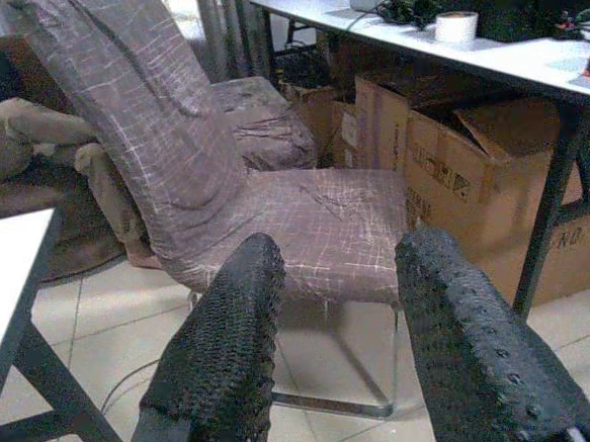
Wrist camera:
How far is the point at (423, 384) from where the picture was taken, in millimeters? Digits only.
=> 81
How far is the point at (298, 161) from where the picture was taken, in millimeters? Digits only.
=> 1058
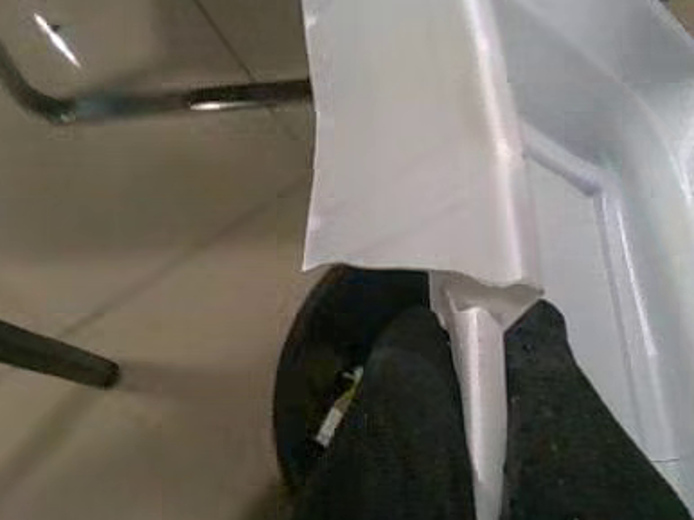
How far is the point at (40, 348) from where the picture was taken, in millimeters? Digits only.
=> 571
How far is the point at (135, 396) from where the picture was taken, in millimeters? Digits only.
=> 666
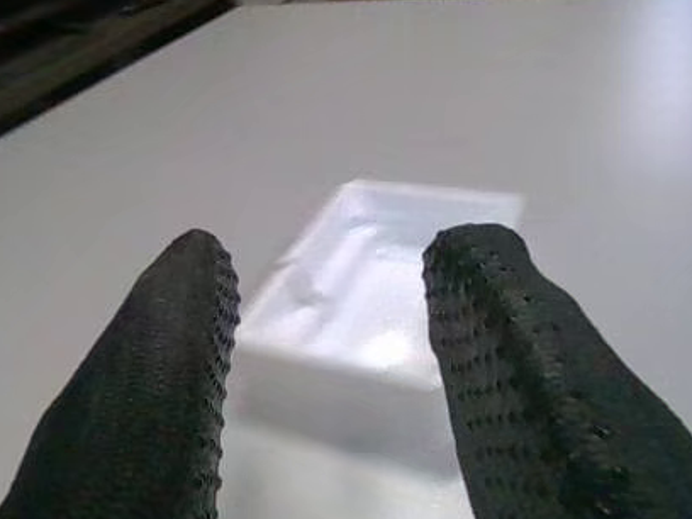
How far is the point at (491, 250) from where the picture was taken, in millimeters? Digits only.
=> 88
How far is the point at (343, 282) from where the picture was taken, in millimeters? Digits only.
=> 370
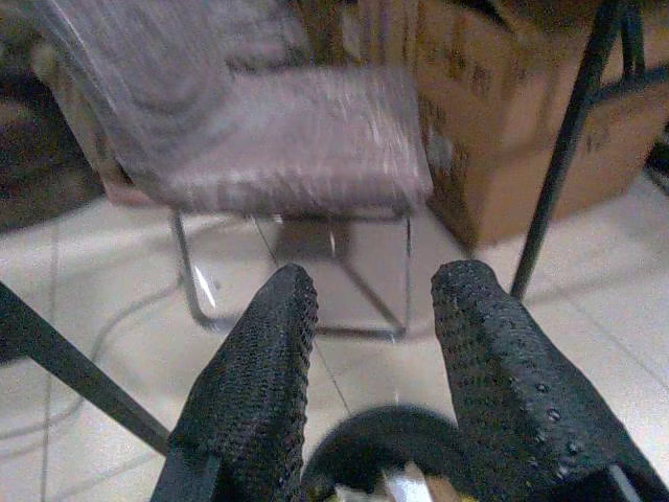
How far is the point at (622, 429) from where the picture was taken, in millimeters? Digits only.
=> 58
How far is the point at (367, 183) from where the picture was taken, in millimeters? Digits only.
=> 574
